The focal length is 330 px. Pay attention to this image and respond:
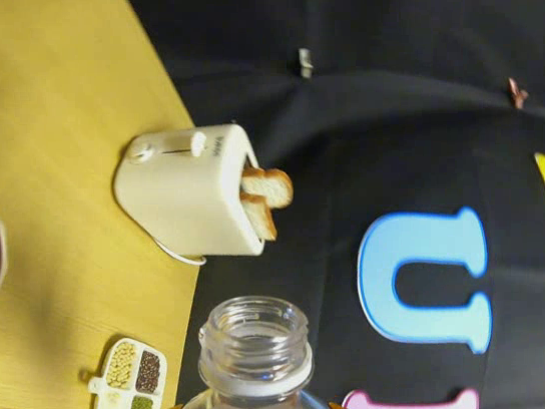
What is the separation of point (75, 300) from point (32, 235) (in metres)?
0.10

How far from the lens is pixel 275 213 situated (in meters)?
0.75

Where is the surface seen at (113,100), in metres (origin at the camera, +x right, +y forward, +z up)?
(-0.235, 0.441, 0.196)

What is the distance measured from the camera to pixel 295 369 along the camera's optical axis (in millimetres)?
84

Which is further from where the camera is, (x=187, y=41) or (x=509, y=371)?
(x=187, y=41)

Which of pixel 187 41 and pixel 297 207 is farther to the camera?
pixel 187 41

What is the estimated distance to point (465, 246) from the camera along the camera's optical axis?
0.62 metres

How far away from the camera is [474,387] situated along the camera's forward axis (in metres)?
0.44

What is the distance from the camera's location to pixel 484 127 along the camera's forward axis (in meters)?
0.87

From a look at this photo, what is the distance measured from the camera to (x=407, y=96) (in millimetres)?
982

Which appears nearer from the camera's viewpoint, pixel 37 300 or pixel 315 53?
pixel 37 300

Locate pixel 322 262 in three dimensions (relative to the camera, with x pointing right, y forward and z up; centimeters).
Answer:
(10.2, 65.4, -13.2)

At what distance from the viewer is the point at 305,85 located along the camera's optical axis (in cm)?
105.0

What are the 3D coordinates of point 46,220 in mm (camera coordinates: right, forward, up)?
(-243, 296, -5)

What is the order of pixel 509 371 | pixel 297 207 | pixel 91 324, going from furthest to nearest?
pixel 297 207 → pixel 509 371 → pixel 91 324

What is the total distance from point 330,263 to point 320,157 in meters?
0.35

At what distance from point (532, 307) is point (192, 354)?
735mm

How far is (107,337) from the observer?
34.9 cm

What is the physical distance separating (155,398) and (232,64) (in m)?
1.11

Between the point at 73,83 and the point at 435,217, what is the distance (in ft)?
2.40

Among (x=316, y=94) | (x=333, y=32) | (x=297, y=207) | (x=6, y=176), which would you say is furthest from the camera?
(x=316, y=94)

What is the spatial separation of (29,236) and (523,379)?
0.86 m

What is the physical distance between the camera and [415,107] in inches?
38.36
